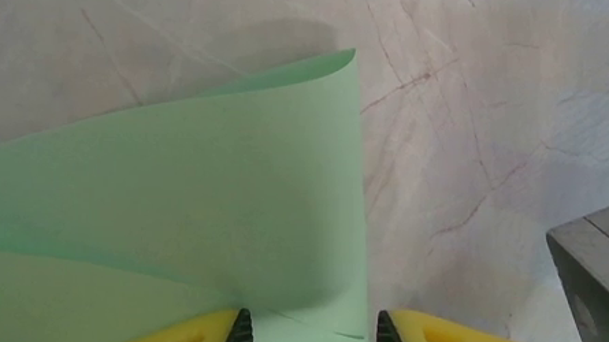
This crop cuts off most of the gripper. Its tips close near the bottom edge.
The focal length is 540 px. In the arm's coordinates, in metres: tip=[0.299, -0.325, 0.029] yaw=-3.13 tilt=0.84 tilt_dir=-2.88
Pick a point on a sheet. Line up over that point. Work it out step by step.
Sheet: at (153, 201)
Spot straight below the gripper: (275, 316)
Offset right in the picture ~ -0.023 m
Offset up in the picture ~ 0.029 m
Picture right, in the arm's axes = (cos(yaw), sin(yaw)) = (cos(-3.13), sin(-3.13)) = (-1.000, -0.012)
Picture up, in the arm's axes = (-sin(yaw), cos(yaw)) = (0.012, -1.000)
Move = offset right * picture right + offset up * picture up = -0.023 * (-1.000, -0.012) + 0.029 * (0.012, -1.000) = (0.023, -0.029) m
New position = tip + move = (0.299, -0.325) + (0.023, -0.029) = (0.322, -0.354) m
Length of the move = sqrt(0.023**2 + (-0.029)**2) = 0.037 m
Lined up before the move (within 0.02 m)? 0.037 >= 0.02, so no
